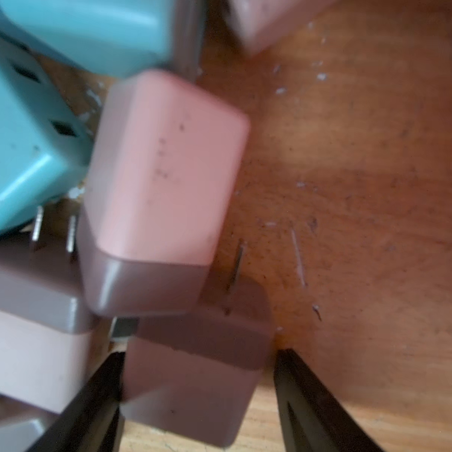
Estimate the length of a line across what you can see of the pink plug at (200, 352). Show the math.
Actual size ≈ 3.8 cm
Endpoints: (136, 333), (262, 371)
Size in the image = sqrt((262 - 136)^2 + (371 - 333)^2) = 132 px
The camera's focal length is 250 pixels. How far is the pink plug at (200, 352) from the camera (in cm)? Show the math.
Depth = focal length * actual size / size in the image = 250 * 3.8 / 132 = 7.2 cm
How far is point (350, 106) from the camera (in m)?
0.080
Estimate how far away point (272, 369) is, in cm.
10.2
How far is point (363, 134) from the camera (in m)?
0.081
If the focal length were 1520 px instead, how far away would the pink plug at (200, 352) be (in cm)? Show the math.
Depth = focal length * actual size / size in the image = 1520 * 3.8 / 132 = 43.8 cm
